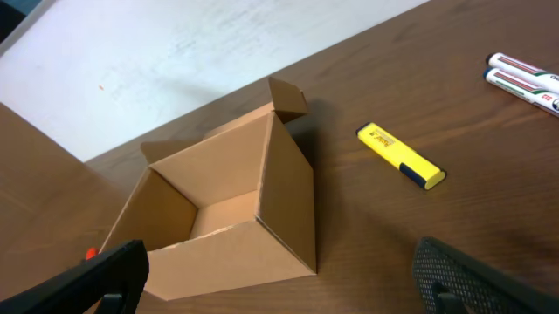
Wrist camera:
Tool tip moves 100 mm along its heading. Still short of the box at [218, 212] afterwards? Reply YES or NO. YES.
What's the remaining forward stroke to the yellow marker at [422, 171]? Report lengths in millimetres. 153
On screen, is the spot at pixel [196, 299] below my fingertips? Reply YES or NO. YES.
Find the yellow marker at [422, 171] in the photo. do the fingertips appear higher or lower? Lower.
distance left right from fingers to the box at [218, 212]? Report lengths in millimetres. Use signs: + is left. 82
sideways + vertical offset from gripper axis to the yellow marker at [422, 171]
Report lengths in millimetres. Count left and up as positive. [-129, -46]
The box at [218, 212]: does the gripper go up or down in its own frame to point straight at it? down
